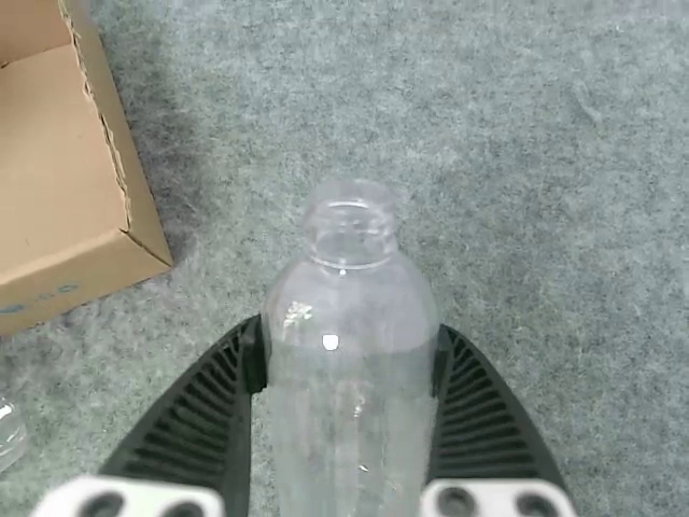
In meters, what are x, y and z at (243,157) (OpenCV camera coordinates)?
(-0.061, -0.055, 0.263)

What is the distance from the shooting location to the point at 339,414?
144 mm

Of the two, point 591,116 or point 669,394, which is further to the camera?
point 591,116

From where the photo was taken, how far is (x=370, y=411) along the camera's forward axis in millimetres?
144

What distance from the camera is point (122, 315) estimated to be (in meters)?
0.237

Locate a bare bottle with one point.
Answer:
[348,249]

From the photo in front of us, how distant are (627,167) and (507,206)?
2.69 inches

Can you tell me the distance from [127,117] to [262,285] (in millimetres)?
126

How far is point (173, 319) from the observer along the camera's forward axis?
0.236 metres

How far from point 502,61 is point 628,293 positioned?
0.145m

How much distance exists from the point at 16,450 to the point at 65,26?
220mm

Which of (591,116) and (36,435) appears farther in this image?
(591,116)

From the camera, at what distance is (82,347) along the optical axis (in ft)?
0.760

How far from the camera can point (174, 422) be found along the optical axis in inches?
3.63

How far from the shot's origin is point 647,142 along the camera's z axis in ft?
0.860

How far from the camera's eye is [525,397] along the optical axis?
0.223 meters

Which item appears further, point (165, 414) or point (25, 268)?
point (25, 268)

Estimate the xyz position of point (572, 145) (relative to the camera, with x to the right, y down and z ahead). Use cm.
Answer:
(11.6, -6.1, 26.2)
